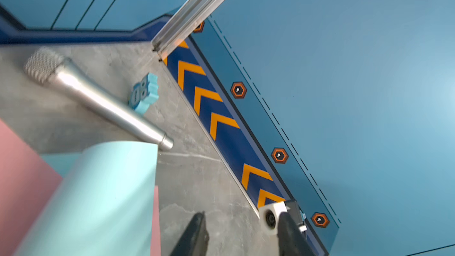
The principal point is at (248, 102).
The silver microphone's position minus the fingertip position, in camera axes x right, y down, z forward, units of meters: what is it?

(-0.253, -0.090, 0.190)

